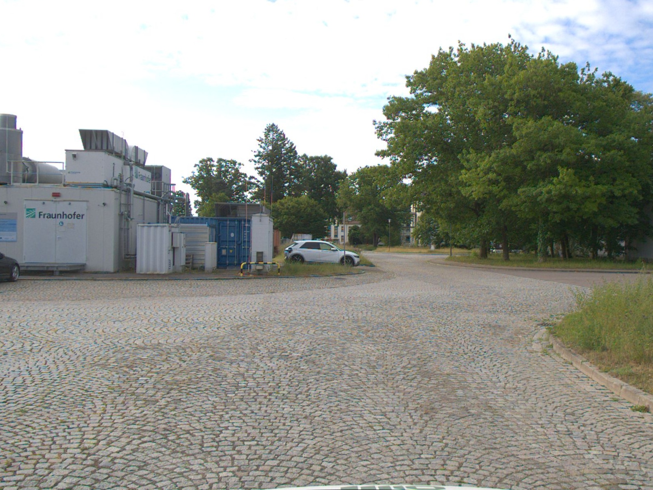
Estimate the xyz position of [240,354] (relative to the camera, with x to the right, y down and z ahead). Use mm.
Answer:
(-1195, 1458, 9268)

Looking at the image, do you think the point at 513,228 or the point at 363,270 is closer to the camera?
the point at 363,270

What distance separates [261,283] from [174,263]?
5.04 m

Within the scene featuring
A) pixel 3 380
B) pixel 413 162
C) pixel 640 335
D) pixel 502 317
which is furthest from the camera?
pixel 413 162

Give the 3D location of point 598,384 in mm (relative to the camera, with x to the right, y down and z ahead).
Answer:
(3397, 1664, 8083)

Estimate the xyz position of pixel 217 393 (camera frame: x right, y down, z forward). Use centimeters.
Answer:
(-115, 149, 702)

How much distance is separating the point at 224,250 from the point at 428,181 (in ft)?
71.9

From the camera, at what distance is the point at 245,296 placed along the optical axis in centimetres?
2049

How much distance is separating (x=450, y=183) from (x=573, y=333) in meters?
38.2

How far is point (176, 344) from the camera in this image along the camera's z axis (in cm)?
990

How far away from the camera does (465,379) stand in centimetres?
806

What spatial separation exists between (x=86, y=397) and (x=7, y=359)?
2.40 m

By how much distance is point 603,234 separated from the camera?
51.7m

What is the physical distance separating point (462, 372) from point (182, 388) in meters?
3.59

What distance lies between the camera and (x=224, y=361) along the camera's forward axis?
874cm

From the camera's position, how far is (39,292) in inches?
857

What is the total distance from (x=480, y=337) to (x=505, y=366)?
291cm

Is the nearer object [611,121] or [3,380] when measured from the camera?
[3,380]

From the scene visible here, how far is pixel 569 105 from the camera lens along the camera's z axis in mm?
46383

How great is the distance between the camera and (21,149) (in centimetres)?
2944

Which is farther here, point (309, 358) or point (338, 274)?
point (338, 274)

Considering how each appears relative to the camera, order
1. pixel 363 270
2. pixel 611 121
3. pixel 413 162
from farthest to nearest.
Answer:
pixel 413 162 → pixel 611 121 → pixel 363 270

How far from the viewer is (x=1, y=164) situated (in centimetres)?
2896
